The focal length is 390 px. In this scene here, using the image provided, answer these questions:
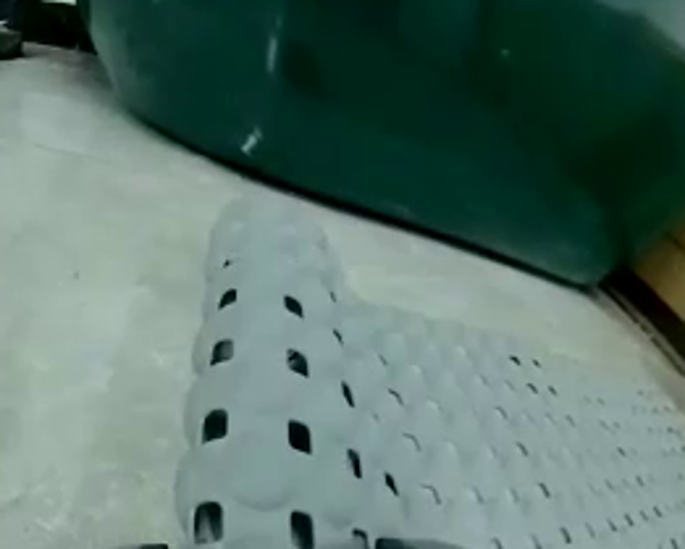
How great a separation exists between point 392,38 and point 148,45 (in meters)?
0.20

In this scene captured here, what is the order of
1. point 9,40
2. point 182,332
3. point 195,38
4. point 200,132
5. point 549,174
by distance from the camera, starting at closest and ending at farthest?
point 182,332 → point 195,38 → point 200,132 → point 549,174 → point 9,40

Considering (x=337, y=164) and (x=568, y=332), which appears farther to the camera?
(x=568, y=332)

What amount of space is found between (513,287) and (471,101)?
0.23m

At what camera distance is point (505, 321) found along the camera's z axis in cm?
37.5

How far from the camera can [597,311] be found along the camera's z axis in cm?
62.7

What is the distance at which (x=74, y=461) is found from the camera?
0.10m

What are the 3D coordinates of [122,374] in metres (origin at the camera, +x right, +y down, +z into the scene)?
(-0.087, 0.038, 0.137)

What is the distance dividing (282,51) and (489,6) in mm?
161

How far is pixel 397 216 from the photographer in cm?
43.3

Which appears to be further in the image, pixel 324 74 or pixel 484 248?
pixel 484 248

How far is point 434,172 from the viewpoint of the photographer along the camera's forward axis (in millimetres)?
394

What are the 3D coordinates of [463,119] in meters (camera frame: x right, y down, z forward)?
(0.109, -0.139, 0.356)

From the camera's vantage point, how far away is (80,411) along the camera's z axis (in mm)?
115

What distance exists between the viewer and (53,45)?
0.70 m

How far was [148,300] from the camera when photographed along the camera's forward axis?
0.587ft

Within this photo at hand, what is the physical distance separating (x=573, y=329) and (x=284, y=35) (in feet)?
1.48
